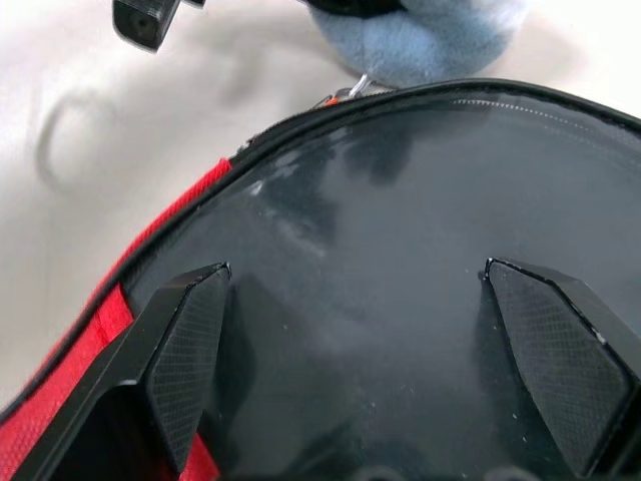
Compute the depth of the case at pixel (381, 252) in camera coordinates. Use a full sentence.
The distance from the camera to the case at pixel (381, 252) comes out to 109 mm.
I'd like the distance from the camera to the spot at pixel (441, 327). Tell me briefly.
The spot at pixel (441, 327) sits 100 mm from the camera.
Estimate the distance from the camera to the spot at pixel (461, 358). Answer in a sentence.
From the lens, the spot at pixel (461, 358) is about 96 mm away.
For the spot at pixel (276, 231) and the spot at pixel (157, 382), whose distance to the camera is larger? Answer in a sentence.
Out of the spot at pixel (276, 231) and the spot at pixel (157, 382), the one further from the camera is the spot at pixel (276, 231).
